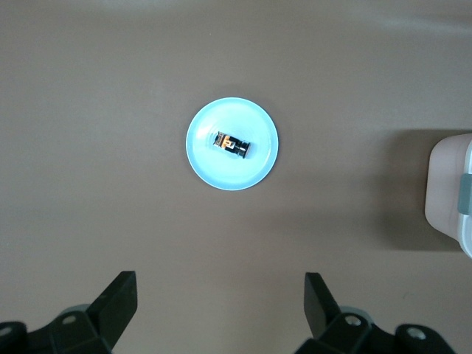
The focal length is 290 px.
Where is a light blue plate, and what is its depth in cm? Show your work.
Pixel: (231, 116)
Edge pixels: (231, 97), (231, 189)
Span in pixels = 189 - 97 = 92 px
Physical span: about 18.5 cm
Distance from the camera = focal length * physical span / span in pixels = 290 * 18.5 / 92 = 58.3 cm
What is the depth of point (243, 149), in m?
0.550
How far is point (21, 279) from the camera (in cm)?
62.8
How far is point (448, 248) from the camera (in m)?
0.609
